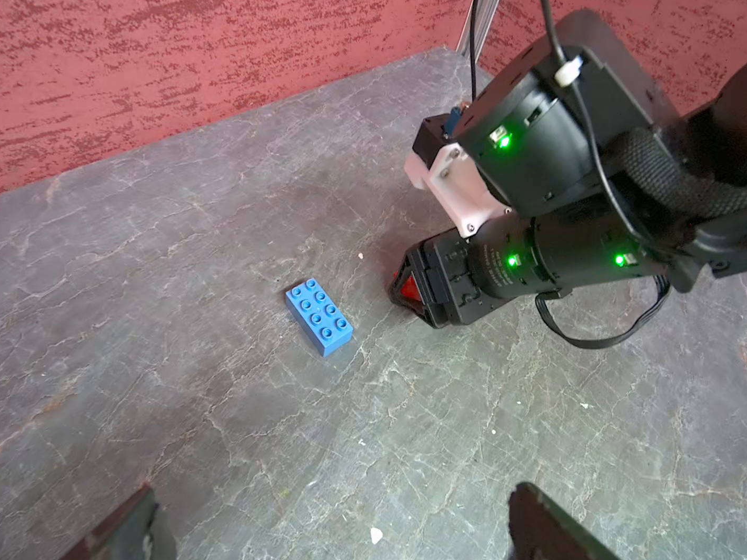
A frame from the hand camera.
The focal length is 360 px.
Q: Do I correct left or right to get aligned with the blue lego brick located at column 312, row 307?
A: Going by the photo, left.
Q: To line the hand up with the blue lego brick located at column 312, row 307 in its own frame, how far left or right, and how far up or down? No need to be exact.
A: Shift 2 cm left and 6 cm down.
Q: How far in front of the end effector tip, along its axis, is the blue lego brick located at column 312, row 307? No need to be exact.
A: 22 cm more.
